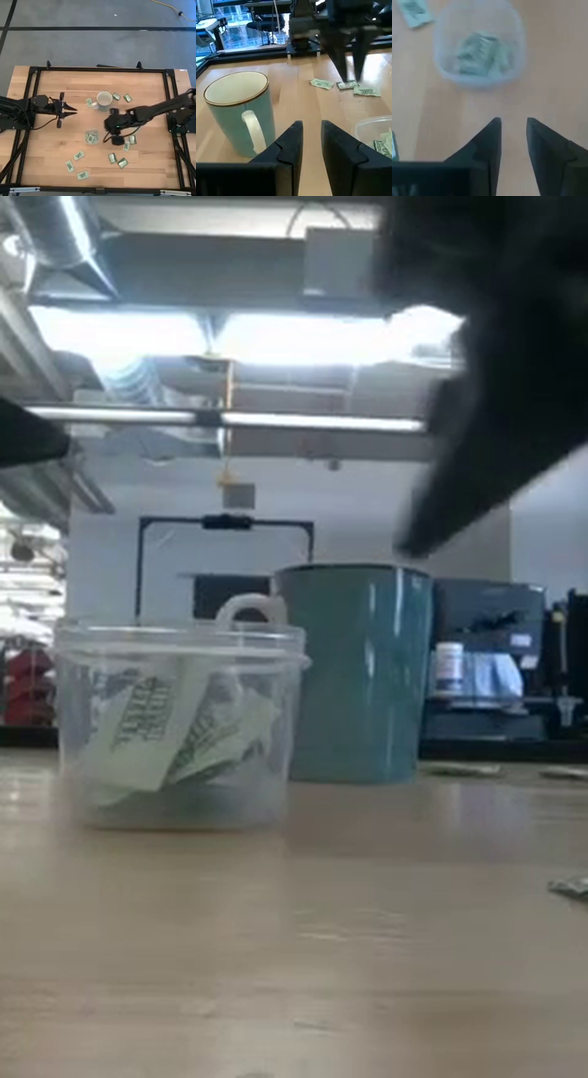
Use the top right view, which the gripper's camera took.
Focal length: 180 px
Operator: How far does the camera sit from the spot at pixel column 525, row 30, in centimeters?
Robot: 23.1
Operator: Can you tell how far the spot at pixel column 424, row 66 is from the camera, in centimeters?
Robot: 21.9
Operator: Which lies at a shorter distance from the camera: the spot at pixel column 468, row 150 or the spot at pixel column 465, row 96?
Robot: spot at pixel column 468, row 150
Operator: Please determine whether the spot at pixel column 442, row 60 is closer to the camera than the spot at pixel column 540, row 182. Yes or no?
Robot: No.
